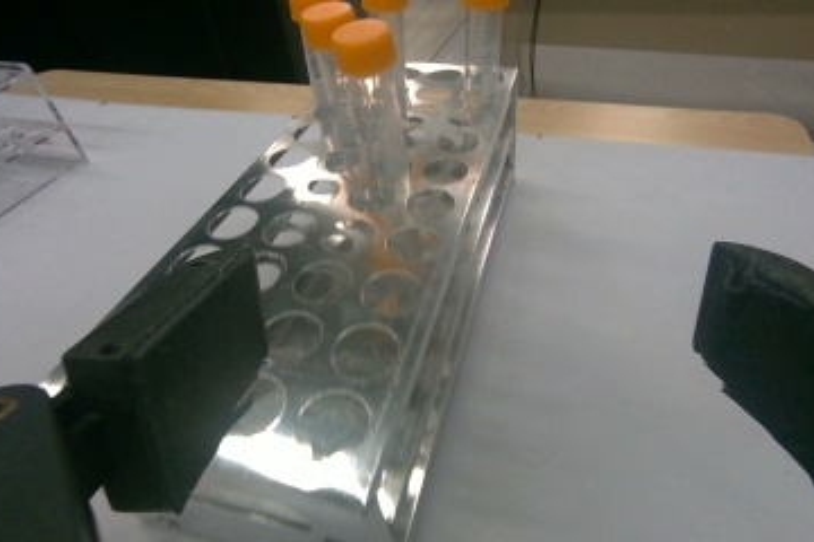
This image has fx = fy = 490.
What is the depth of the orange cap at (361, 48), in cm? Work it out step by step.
Physical span ≈ 2.0 cm
Endpoints: (335, 54), (392, 41)
Span in pixels = √((392 − 335)² + (54 − 41)²) = 58 px
Depth = focal length × physical span ÷ span in pixels = 490 × 2.0 ÷ 58 = 16.9 cm
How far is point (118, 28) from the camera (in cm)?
129.6
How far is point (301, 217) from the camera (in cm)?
18.4
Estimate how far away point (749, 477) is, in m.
0.180
